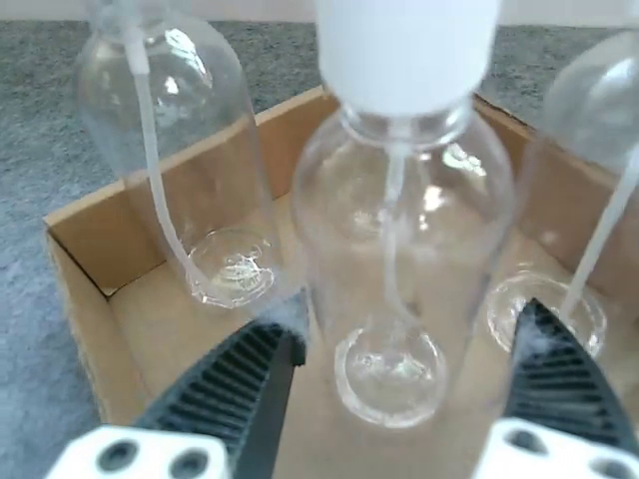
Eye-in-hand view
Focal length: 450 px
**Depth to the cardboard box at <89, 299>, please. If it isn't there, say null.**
I'd estimate 14.8 centimeters.

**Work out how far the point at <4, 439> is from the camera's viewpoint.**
Approximately 14.7 centimeters.

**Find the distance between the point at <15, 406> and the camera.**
I'd estimate 15.4 centimeters.

